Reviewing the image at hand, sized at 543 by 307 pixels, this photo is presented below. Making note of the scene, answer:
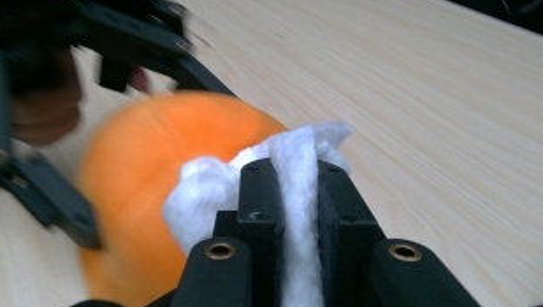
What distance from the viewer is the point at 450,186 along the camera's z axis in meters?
0.280

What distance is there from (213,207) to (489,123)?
0.320 metres

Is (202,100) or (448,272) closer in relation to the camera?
(448,272)

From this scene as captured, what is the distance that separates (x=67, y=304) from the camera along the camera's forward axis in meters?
0.202

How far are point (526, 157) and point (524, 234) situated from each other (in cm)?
8.3

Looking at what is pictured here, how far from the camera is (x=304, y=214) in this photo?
0.088 m

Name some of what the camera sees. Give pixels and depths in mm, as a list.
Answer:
- blurred orange toy [143, 169]: 111 mm
- wipe [213, 192]: 94 mm

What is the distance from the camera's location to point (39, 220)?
0.126 metres

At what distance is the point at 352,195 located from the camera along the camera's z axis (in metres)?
0.084

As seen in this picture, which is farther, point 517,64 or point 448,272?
point 517,64

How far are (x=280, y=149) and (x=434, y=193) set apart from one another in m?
0.210

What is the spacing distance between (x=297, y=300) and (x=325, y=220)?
0.018m

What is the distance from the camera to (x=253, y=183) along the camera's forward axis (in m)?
0.088

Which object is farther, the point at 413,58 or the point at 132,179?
the point at 413,58

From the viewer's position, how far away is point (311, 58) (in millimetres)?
410

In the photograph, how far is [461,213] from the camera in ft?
0.861

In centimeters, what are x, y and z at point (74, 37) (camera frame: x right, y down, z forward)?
(-8.6, -5.0, 16.2)

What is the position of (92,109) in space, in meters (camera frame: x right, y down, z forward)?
(-0.160, -0.039, 0.331)
